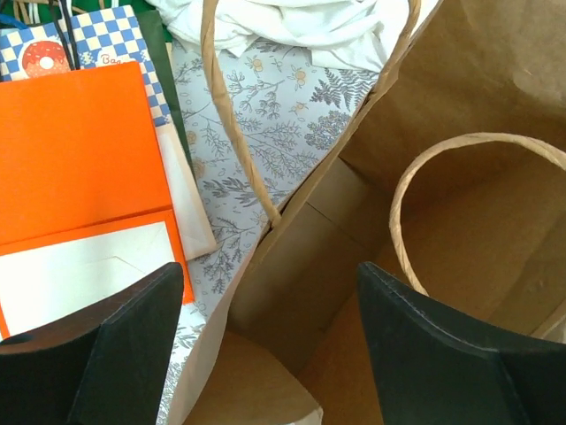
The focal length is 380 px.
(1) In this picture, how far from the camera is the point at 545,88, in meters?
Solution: ~0.215m
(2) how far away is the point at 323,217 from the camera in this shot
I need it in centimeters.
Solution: ~45.0cm
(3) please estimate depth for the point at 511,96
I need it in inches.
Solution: ~9.1in
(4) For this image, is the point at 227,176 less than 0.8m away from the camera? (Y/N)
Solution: Y
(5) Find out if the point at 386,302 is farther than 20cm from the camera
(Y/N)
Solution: N
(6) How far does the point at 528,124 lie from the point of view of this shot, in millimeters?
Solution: ~238mm
